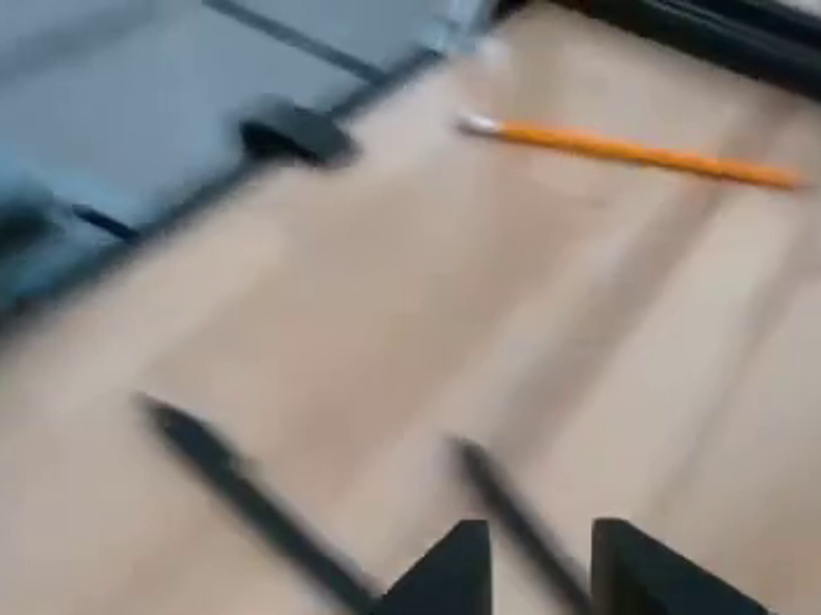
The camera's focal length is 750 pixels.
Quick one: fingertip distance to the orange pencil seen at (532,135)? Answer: About 0.325 m.
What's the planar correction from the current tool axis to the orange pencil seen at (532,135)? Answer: Right by 0.024 m, up by 0.058 m.
